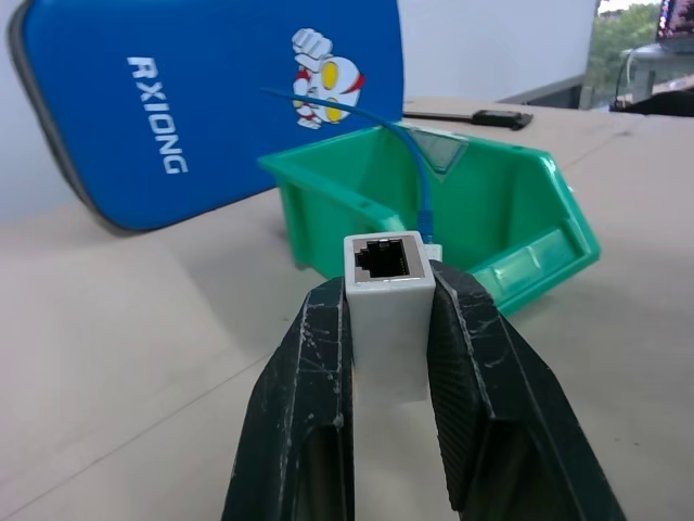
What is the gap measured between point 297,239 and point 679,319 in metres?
0.214

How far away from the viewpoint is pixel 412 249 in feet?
0.301

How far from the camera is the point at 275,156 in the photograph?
275 millimetres

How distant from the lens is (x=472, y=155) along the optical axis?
0.834 ft

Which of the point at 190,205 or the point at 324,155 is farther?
the point at 190,205

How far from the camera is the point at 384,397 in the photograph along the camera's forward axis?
0.100 m

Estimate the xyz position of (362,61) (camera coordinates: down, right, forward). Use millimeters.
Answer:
(-205, 16, 438)

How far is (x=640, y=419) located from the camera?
0.549 feet

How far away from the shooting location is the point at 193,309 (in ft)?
0.872

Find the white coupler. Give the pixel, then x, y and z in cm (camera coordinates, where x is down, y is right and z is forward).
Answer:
[388, 315], at (1.1, 0.8, 8.5)

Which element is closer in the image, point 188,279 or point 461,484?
point 461,484

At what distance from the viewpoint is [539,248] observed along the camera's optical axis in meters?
0.208

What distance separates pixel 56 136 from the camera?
0.312m

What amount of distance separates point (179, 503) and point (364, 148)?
234mm

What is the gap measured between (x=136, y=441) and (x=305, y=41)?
0.352 metres

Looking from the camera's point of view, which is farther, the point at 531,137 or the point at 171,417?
the point at 531,137

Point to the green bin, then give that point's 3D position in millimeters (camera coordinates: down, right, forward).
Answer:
(531,257), at (-1, 89, 205)

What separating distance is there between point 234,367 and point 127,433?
5.5 cm

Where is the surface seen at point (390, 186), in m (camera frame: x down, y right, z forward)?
(-0.054, 0.032, 0.309)
